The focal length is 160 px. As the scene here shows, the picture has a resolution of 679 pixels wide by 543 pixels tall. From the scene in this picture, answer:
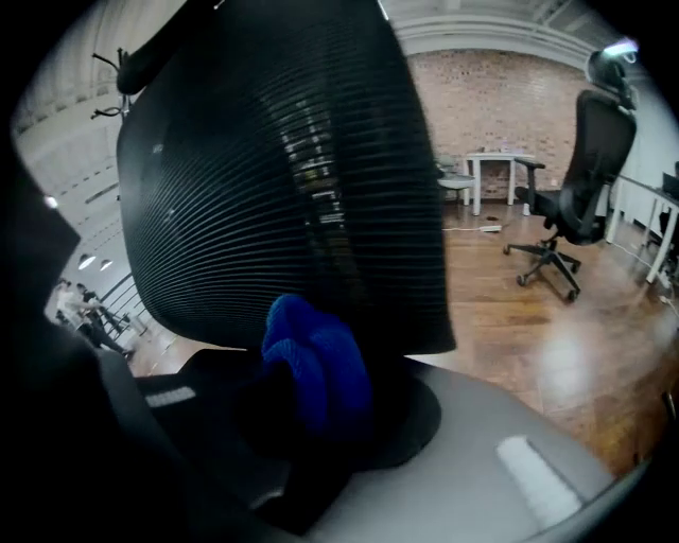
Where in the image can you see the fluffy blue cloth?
(310,355)

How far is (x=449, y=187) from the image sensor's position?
143.0cm

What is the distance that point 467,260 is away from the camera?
3.464 ft

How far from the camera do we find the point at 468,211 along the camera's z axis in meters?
1.686

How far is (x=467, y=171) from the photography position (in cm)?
156.5

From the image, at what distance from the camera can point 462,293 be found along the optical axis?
0.858 meters

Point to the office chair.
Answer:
[277,159]

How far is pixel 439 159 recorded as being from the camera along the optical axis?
1.680 metres

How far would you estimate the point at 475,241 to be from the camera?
119.1 centimetres

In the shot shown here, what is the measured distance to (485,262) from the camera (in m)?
0.970
